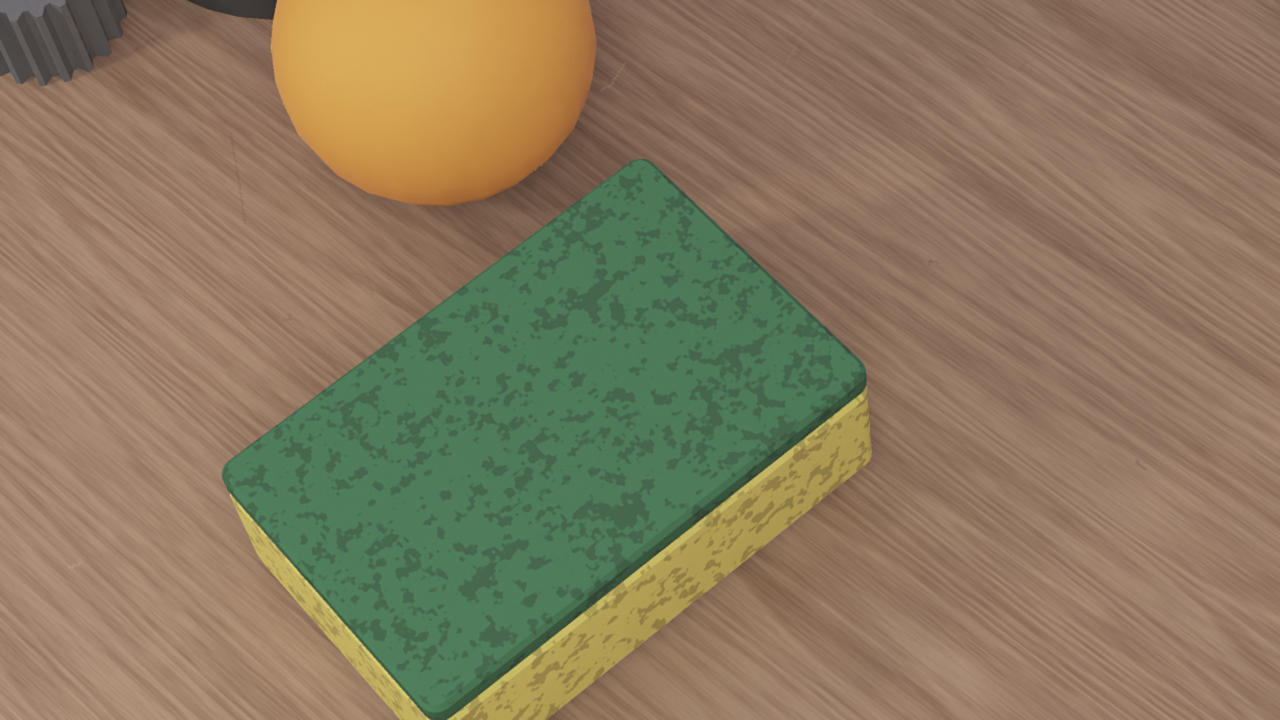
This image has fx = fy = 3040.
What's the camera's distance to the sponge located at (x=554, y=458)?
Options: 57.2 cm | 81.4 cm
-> 57.2 cm
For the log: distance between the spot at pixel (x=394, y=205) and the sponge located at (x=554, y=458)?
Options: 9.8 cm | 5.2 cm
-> 9.8 cm
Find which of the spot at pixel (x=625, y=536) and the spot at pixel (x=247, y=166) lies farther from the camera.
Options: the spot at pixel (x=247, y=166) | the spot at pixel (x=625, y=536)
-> the spot at pixel (x=247, y=166)
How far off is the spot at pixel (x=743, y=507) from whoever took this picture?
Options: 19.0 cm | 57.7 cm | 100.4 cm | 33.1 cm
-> 57.7 cm
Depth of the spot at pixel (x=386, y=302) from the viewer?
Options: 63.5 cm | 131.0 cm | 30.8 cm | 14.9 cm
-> 63.5 cm
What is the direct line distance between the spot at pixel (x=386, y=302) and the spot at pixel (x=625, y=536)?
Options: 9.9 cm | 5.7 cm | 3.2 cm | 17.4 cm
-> 9.9 cm
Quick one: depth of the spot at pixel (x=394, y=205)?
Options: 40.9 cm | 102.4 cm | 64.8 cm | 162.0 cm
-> 64.8 cm
